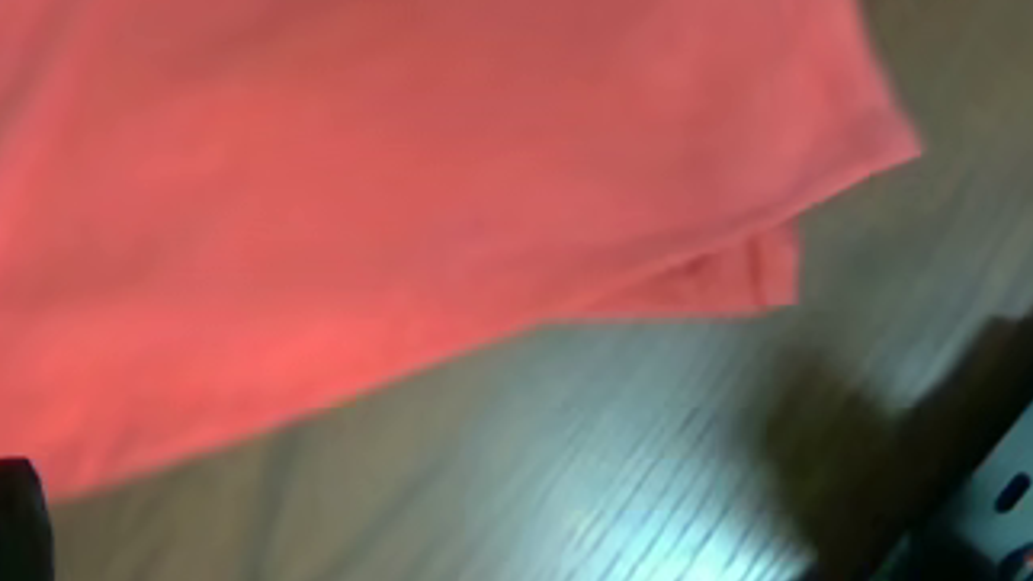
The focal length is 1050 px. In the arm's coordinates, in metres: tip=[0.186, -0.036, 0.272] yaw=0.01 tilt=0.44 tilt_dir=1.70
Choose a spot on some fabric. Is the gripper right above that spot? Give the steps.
Fabric: pixel (65, 216)
Spot straight below the gripper: (600, 263)
Offset right in the image ≈ -0.200 m
Offset up in the image ≈ 0.016 m
Image right, in the arm's axes = (cos(yaw), sin(yaw)) = (cos(0.01), sin(0.01)) = (1.000, 0.010)
Image up, in the arm's axes = (-sin(yaw), cos(yaw)) = (-0.010, 1.000)
Move = offset right × image right + offset up × image up = -0.200 × (1.000, 0.010) + 0.016 × (-0.010, 1.000) = (-0.200, 0.014) m
New position = tip + move = (0.186, -0.036) + (-0.200, 0.014) = (-0.014, -0.022) m
Length of the move = √((-0.200)² + 0.014²) = 0.200 m
Lined up (within 0.02 m)? 0.200 ≥ 0.02, so no
